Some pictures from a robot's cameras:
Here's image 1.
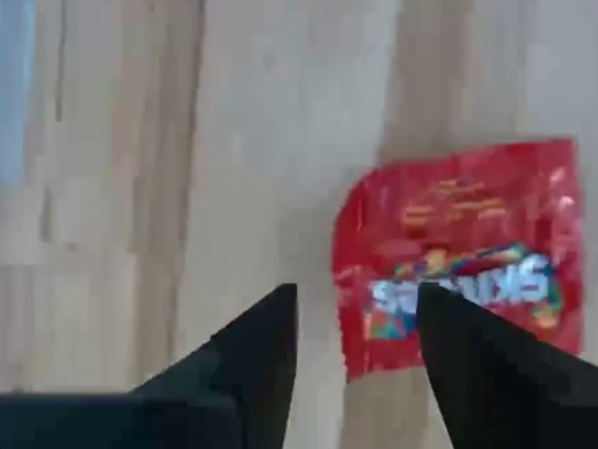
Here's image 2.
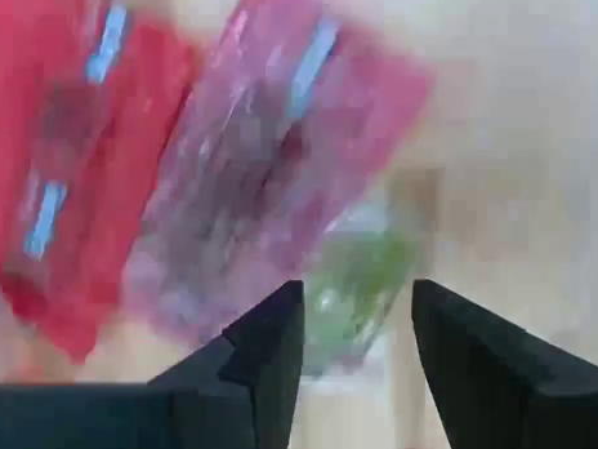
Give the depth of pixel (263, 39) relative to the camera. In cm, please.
11.3
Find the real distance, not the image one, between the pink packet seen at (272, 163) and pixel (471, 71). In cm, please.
6.1
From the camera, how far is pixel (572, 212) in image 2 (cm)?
11.7
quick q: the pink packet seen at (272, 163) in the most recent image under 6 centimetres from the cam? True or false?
False.
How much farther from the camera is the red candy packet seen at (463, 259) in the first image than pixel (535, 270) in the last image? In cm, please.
2.1
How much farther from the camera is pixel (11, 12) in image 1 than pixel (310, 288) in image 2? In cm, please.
6.3
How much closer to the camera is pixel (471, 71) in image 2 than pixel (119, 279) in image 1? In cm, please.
7.6
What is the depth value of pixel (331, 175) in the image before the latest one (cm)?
17.2
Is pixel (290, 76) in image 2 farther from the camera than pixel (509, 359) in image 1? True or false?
True.
